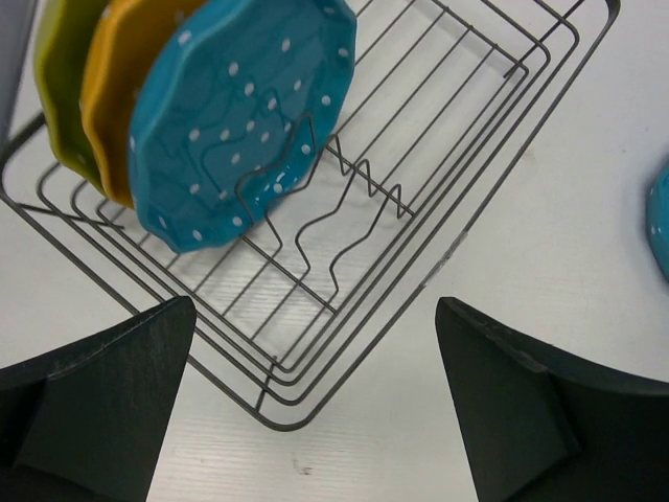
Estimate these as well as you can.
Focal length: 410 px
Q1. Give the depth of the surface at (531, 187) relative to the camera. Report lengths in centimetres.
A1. around 39.4 cm

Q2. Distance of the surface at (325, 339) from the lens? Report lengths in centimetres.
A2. around 35.3 cm

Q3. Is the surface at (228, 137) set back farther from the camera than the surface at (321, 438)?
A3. no

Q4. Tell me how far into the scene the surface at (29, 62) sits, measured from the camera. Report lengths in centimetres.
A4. around 37.7 cm

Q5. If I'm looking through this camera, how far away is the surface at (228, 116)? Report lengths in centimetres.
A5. around 24.7 cm

